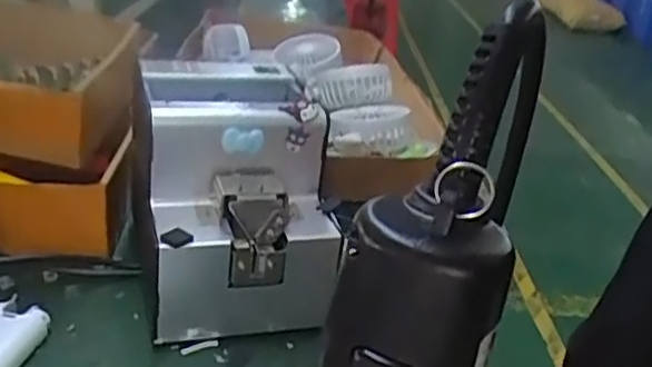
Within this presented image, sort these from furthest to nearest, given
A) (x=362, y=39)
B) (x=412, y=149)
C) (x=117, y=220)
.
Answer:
(x=362, y=39) > (x=412, y=149) > (x=117, y=220)

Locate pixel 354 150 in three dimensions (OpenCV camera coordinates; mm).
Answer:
(30, -35, 735)

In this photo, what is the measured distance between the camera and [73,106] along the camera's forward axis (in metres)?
0.550

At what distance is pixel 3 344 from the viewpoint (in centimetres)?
42.4

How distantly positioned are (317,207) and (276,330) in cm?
9.2

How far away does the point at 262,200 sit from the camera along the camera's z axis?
0.461 metres

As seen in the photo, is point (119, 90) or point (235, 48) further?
point (235, 48)

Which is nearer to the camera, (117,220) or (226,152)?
(226,152)

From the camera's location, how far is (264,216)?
0.460 m

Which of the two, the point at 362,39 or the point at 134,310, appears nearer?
the point at 134,310

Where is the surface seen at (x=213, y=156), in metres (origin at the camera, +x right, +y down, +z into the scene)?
(-0.078, -0.019, 0.474)

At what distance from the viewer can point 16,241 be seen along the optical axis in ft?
1.827

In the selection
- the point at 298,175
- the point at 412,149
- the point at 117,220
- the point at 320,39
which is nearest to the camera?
the point at 298,175

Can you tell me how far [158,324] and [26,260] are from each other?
117mm

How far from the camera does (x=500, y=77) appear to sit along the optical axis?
0.512 ft

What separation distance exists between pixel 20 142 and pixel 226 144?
0.187 metres

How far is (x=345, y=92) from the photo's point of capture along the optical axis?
807 mm

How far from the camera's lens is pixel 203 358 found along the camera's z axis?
1.509 ft

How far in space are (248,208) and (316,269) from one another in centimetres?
6.4

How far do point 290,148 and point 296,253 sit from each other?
0.078 m

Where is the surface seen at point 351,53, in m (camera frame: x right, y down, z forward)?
(0.037, -0.193, 1.027)

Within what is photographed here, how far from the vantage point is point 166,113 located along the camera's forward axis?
1.471ft

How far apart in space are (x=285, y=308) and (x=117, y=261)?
0.465 feet
